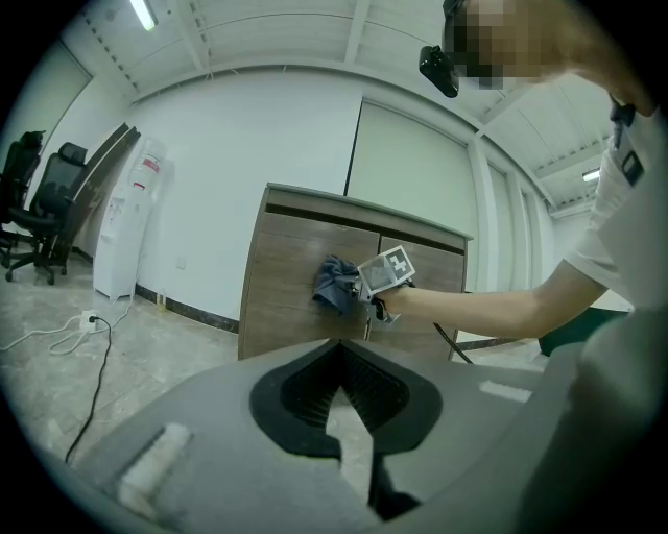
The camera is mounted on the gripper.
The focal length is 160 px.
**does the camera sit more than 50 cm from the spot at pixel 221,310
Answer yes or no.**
Yes.

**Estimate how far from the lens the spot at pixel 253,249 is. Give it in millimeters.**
Around 416 mm.

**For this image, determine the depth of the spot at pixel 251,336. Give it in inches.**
Around 15.8 in.

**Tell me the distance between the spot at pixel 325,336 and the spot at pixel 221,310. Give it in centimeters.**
Around 83.8 cm.

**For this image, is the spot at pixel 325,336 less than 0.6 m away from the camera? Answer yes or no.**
Yes.

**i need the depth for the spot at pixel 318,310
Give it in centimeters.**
Around 43.6 cm.

